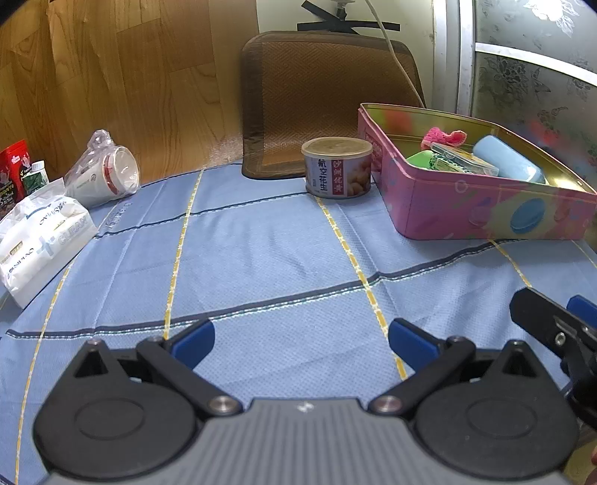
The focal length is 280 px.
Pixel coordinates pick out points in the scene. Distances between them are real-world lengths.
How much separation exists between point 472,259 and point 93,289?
370 mm

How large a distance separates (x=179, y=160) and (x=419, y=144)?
1.498ft

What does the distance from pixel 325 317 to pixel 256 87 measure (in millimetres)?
429

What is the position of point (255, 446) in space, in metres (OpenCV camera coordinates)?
(-0.010, 0.039, 0.045)

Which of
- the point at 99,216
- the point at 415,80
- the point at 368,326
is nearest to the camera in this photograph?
the point at 368,326

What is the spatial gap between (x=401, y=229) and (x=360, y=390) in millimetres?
158

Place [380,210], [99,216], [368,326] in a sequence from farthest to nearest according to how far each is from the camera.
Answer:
[99,216], [380,210], [368,326]

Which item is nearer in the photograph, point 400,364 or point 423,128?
point 400,364

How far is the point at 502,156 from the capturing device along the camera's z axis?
0.292 metres

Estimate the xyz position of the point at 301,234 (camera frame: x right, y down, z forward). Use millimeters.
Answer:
(-5, -18, 267)

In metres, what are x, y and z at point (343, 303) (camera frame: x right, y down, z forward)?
(0.027, 0.037, 0.199)

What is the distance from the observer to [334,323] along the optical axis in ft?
0.609

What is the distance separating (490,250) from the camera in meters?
0.228

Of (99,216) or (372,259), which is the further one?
(99,216)

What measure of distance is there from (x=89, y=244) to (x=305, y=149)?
11.95 inches

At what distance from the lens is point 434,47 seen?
0.465 meters

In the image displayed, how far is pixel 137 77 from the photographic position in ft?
1.178

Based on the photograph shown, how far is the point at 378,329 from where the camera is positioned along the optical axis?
7.05 inches

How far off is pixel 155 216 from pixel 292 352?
270mm

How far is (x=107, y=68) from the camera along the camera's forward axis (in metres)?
0.320

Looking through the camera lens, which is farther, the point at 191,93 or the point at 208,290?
the point at 191,93

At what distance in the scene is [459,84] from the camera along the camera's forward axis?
1.603 ft

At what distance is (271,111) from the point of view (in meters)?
0.454
